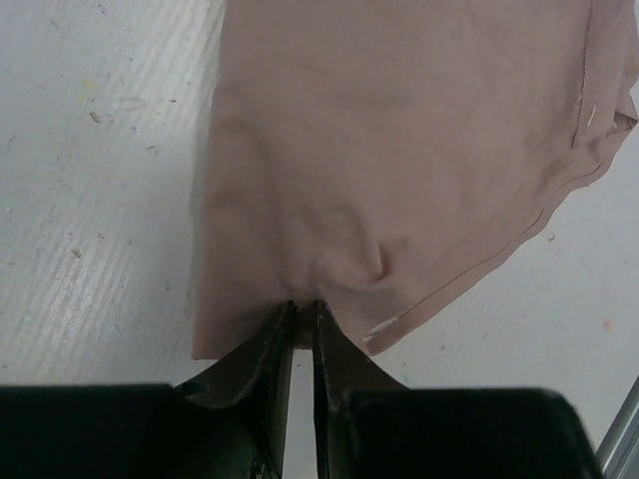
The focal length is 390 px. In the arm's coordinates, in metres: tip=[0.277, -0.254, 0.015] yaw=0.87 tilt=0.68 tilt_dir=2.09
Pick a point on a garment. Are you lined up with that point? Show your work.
Garment: at (397, 140)
Spot straight below the gripper: (304, 306)
Error right in the image ≈ 0.037 m
Error up in the image ≈ 0.063 m
Image right, in the arm's axes = (cos(yaw), sin(yaw)) = (cos(0.87), sin(0.87)) = (0.645, 0.764)
Image up, in the arm's axes = (-sin(yaw), cos(yaw)) = (-0.764, 0.645)
Move = error right * image right + error up * image up = 0.037 * (0.645, 0.764) + 0.063 * (-0.764, 0.645) = (-0.024, 0.069) m
Goal = tip + move = (0.277, -0.254) + (-0.024, 0.069) = (0.253, -0.185) m
Length of the move = sqrt((-0.024)^2 + 0.069^2) = 0.073 m
Lined up (within 0.02 m)? 0.073 >= 0.02, so no
